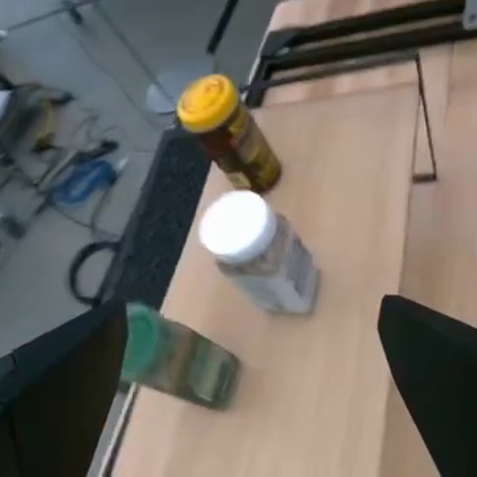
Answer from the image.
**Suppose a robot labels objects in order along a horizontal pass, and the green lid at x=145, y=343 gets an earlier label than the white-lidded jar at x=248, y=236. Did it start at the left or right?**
Left

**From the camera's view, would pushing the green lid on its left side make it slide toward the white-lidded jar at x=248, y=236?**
Yes

